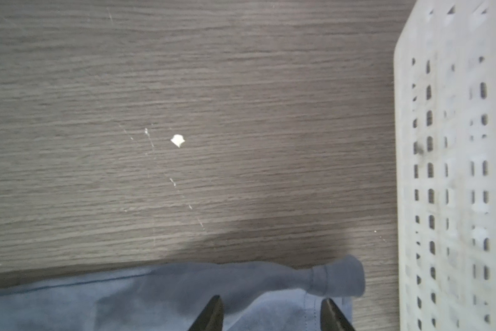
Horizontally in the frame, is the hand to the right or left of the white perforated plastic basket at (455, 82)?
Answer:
Left
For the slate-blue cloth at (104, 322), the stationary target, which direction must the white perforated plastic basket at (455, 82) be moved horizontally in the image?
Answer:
Left
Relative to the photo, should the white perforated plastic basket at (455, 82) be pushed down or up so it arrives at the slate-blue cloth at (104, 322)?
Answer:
Down
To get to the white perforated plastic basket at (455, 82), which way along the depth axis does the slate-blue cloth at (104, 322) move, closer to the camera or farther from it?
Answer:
Closer
